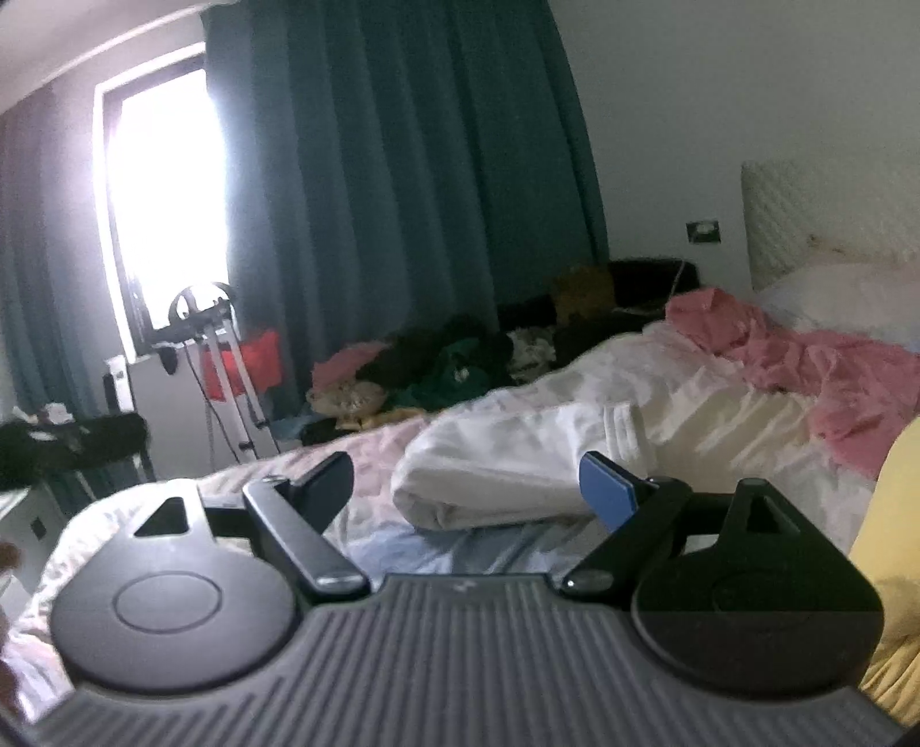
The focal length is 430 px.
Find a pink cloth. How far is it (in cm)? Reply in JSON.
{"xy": [349, 359], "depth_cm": 162.2}
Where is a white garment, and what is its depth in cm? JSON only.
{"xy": [471, 470], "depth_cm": 47.6}
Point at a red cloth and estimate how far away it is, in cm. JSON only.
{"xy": [260, 354], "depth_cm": 133.0}
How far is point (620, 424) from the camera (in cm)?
48.5
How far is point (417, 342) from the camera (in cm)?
163.0
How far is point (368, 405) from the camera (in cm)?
137.7
